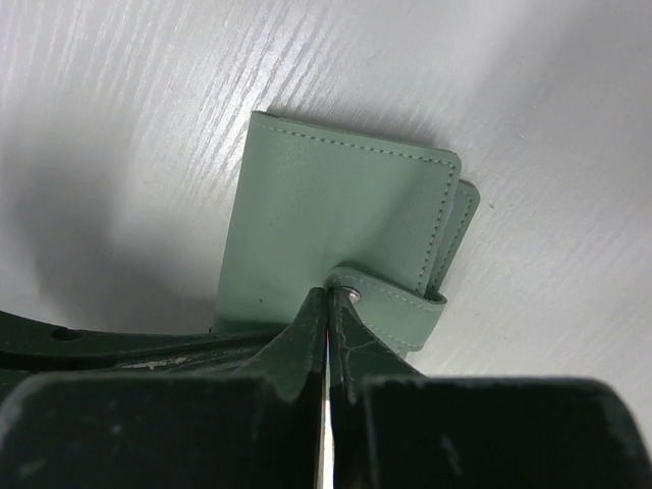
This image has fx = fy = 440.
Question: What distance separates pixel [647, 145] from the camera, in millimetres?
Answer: 139 millimetres

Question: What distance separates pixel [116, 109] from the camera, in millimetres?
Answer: 161 millimetres

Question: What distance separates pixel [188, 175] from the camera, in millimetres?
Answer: 166 millimetres

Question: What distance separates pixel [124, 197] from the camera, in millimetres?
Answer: 173 millimetres

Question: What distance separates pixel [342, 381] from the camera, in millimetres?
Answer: 73 millimetres

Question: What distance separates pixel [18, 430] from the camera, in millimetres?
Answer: 32 millimetres

